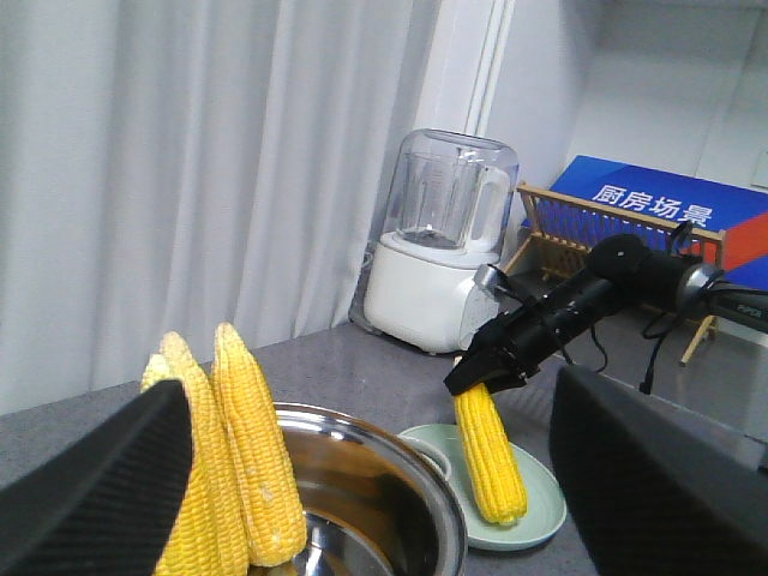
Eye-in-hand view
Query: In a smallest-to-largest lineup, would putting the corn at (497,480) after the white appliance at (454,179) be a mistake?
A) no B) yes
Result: B
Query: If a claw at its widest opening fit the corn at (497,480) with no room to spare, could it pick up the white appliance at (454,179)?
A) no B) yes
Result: A
